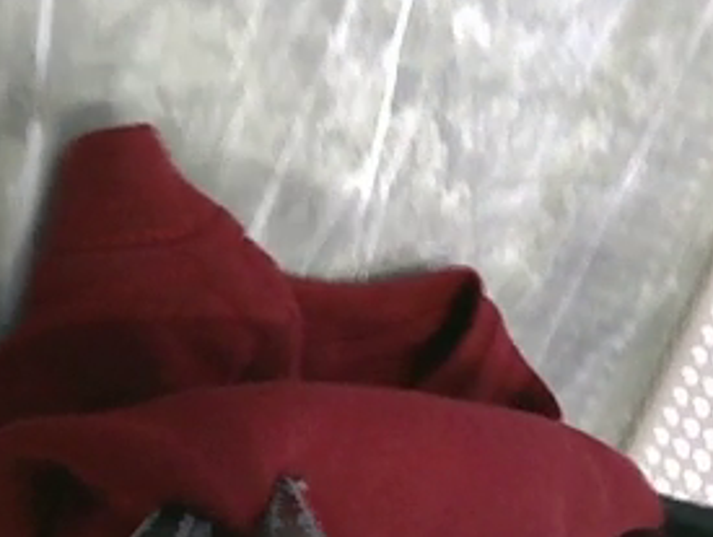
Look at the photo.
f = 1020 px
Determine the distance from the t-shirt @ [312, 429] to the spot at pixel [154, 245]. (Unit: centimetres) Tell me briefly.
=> Straight line: 4.2 cm.
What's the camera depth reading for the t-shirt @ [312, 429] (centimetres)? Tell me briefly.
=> Close to 16.0 cm.
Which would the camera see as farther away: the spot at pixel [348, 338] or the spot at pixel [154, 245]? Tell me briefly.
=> That's the spot at pixel [348, 338].
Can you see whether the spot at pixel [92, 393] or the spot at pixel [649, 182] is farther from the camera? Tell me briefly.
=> Farther: the spot at pixel [649, 182]
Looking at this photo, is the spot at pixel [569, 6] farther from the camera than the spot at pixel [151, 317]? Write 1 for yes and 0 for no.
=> 1
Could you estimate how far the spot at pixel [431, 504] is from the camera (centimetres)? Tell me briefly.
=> Roughly 18.1 cm from the viewpoint.
